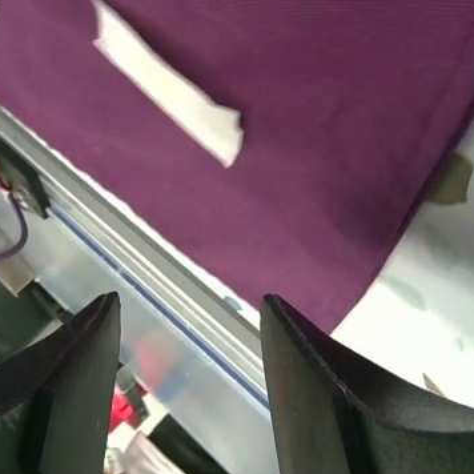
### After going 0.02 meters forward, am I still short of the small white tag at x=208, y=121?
yes

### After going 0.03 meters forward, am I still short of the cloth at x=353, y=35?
no

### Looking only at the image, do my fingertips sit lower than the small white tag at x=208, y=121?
Yes.

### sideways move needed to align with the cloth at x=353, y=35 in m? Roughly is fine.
Estimate: 0.03 meters to the right.

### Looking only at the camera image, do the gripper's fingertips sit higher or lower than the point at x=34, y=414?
In the camera image, the gripper's fingertips appear higher than the point at x=34, y=414.

